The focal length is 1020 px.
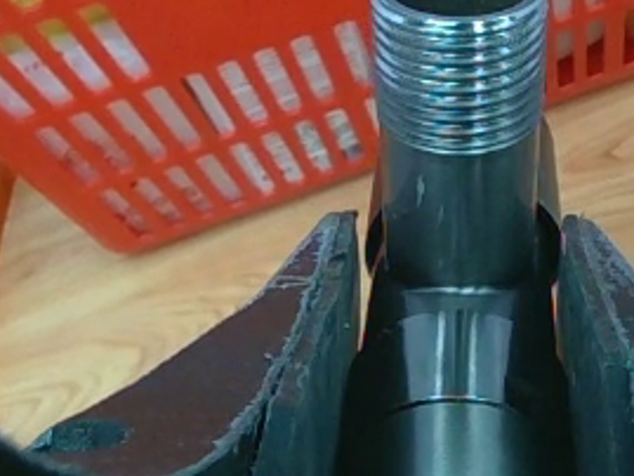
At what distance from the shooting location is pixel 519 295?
0.126 m

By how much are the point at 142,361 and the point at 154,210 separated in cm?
6.5

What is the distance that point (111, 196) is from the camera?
1.514 feet

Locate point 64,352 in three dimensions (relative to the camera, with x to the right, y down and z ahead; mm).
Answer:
(-109, 49, 480)

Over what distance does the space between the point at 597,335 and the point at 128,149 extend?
0.341 metres

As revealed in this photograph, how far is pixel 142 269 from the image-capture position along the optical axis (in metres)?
0.493

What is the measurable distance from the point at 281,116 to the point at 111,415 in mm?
350

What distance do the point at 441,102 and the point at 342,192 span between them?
37.1 cm

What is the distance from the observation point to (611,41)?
0.435 meters

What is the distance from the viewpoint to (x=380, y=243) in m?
0.135

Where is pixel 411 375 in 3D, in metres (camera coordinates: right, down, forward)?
(0.011, 0.015, 0.118)

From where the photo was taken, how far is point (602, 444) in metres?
0.101

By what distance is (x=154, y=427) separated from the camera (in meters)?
0.079

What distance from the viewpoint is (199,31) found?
37.6cm

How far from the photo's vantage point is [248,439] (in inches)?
3.06

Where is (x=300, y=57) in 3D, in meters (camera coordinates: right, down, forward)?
(-0.006, -0.072, 0.407)
